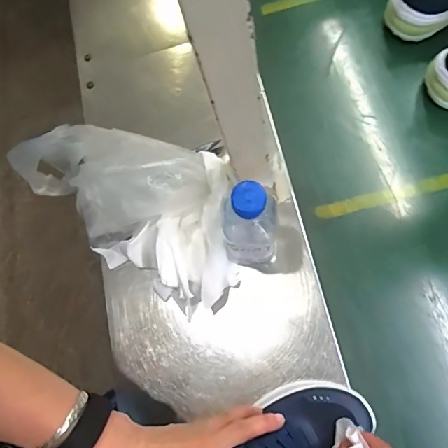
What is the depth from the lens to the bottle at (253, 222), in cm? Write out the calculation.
Opposite edges: (248, 179), (248, 265)
True size parallel to the image plane ~ 9.2 cm
Size in the image = 265 - 179 = 86 px
Focal length ~ 400 px
Depth = focal length * true size / size in the image = 400 * 9.2 / 86 = 42.8 cm
